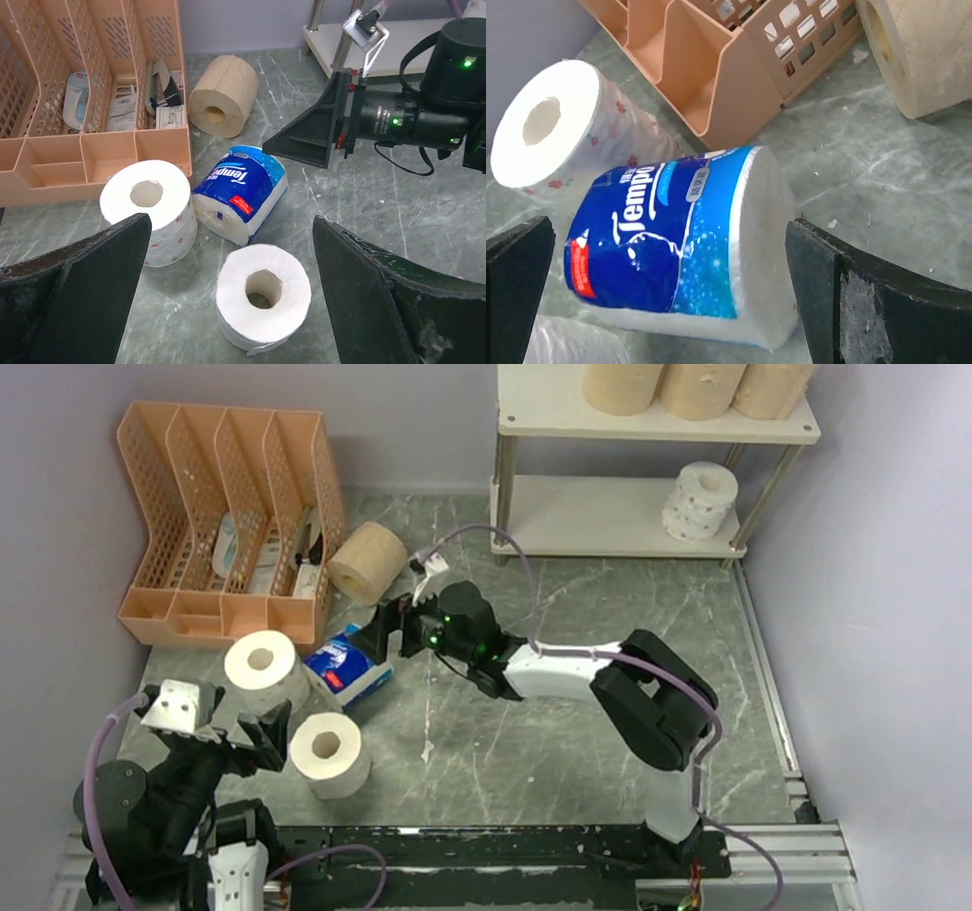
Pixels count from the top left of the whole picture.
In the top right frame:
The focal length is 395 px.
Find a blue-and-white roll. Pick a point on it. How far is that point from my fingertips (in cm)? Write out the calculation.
Where the fingertips would meet: at (676, 222), depth ≈ 14.9 cm
Blue-and-white roll: at (675, 241), depth ≈ 19.3 cm
Ahead = object depth - fingertip depth = 19.3 - 14.9 = 4.4 cm
Right of the fingertips ≈ -0.1 cm
Down from the fingertips ≈ 1.4 cm
Total distance = sqrt(ahead^2 + right^2 + down^2) = sqrt(4.4^2 + (-0.1)^2 + 1.4^2) = 4.6 cm
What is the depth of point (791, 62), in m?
0.291
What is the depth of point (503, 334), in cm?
10.4
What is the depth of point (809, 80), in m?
0.310
